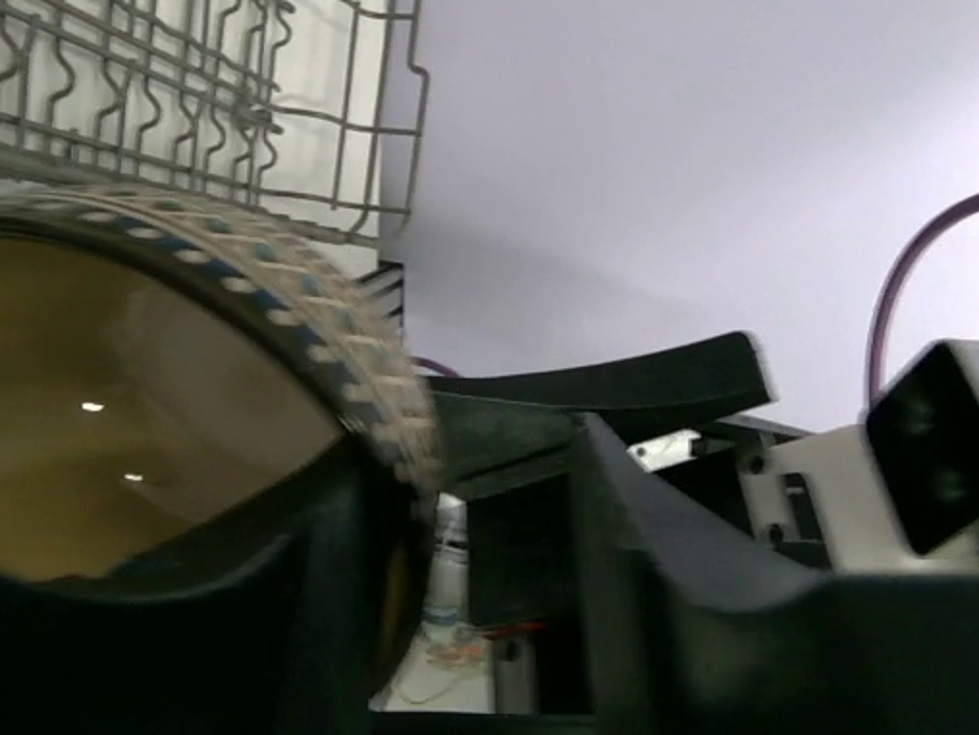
Prompt: What distance is the grey dish rack at column 185, row 27 from the robot's fingertips?
Response: 380 mm

